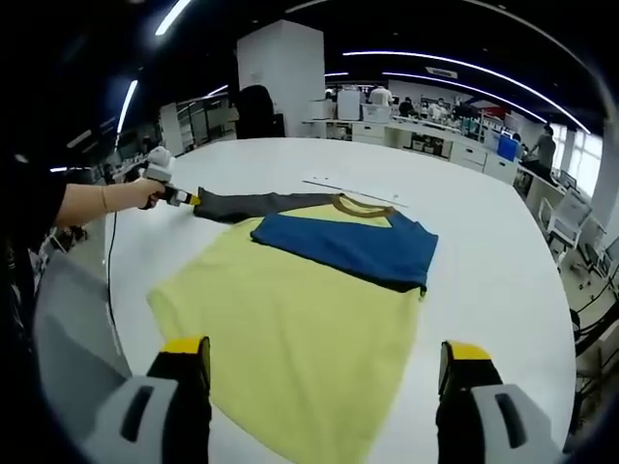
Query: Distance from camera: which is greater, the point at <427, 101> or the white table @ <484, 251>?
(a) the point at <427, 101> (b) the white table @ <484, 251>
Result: a
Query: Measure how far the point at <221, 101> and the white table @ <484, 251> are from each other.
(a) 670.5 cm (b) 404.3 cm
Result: a
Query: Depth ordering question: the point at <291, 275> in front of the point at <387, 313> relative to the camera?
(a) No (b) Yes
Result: a
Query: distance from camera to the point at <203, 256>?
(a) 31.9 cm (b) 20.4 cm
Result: a
